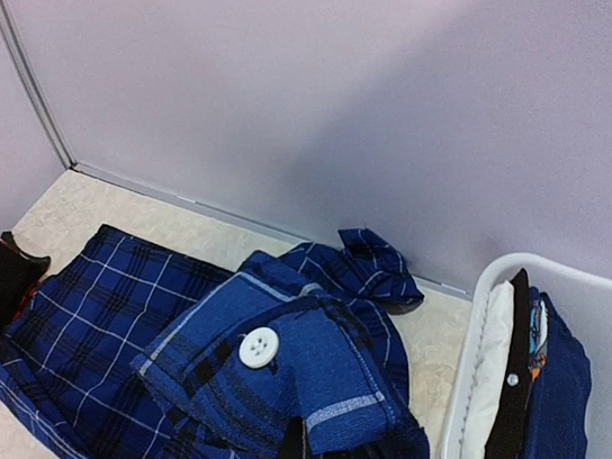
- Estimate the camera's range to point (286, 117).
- 49.1 centimetres
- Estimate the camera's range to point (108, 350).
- 51.4 centimetres
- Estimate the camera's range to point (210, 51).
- 45.5 centimetres
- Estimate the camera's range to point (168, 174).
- 70.9 centimetres
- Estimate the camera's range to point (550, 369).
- 39.4 centimetres
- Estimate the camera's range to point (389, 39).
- 35.8 centimetres
